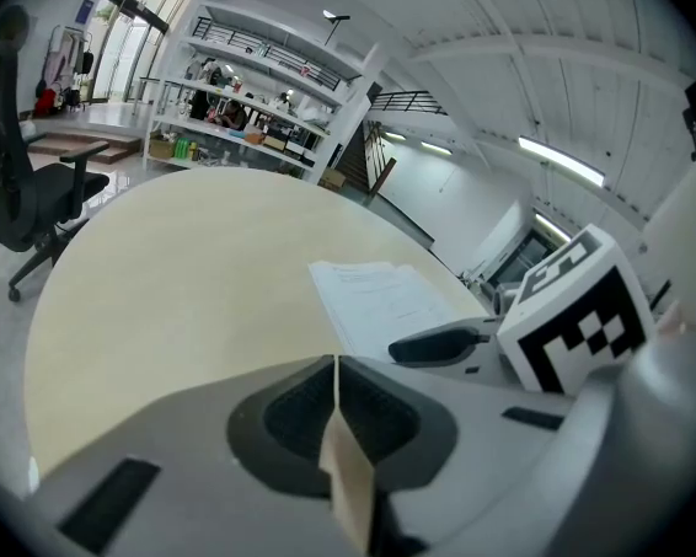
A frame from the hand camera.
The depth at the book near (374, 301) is 10 inches.
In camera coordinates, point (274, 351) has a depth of 6 inches.
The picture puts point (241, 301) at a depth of 6 inches.
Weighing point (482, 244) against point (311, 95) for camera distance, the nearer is point (311, 95).
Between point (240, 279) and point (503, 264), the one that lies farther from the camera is point (503, 264).
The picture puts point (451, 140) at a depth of 148 inches.
